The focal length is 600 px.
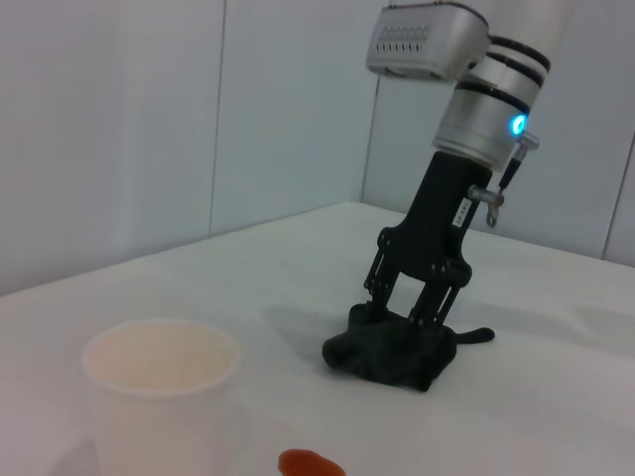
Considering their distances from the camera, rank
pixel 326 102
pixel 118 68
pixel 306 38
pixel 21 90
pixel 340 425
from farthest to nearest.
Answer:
1. pixel 326 102
2. pixel 306 38
3. pixel 118 68
4. pixel 21 90
5. pixel 340 425

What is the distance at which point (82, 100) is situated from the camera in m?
0.54

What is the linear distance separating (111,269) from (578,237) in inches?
26.05

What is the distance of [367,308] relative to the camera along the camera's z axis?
519 mm

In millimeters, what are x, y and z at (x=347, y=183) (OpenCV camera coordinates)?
(62, -96, 1015)

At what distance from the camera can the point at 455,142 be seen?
433 mm

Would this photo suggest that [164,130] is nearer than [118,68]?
No

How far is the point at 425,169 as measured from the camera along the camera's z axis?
1.00 m

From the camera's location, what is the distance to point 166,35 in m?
0.60

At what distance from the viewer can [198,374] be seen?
0.32 meters

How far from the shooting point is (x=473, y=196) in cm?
44.2

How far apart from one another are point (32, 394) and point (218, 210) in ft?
1.27

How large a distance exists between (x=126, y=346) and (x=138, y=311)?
0.21m

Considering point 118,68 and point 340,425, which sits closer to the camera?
point 340,425

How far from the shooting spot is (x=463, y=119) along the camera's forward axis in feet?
1.41

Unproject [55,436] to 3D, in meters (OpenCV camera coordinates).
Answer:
(-0.146, 0.112, 0.350)

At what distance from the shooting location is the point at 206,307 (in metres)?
0.54

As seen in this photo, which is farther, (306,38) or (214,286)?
(306,38)

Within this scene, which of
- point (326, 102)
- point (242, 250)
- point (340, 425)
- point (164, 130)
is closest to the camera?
point (340, 425)

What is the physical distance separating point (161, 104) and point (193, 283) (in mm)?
186

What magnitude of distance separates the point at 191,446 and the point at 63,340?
22.2 centimetres

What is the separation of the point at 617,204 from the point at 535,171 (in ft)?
0.40

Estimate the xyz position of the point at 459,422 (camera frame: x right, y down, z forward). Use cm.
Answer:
(10.1, 12.4, 41.5)
